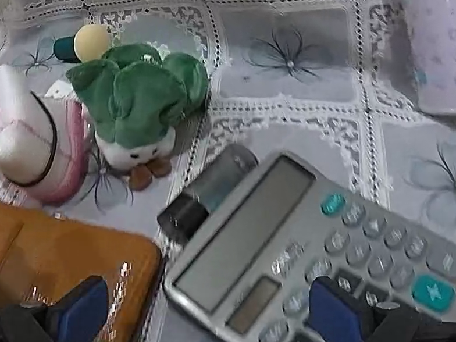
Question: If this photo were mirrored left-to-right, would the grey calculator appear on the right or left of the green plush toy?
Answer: Left

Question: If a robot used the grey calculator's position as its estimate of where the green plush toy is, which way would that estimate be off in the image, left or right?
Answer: Right

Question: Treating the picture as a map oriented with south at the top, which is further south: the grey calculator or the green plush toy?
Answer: The green plush toy

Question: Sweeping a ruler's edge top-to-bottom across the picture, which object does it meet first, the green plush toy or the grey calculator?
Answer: The green plush toy

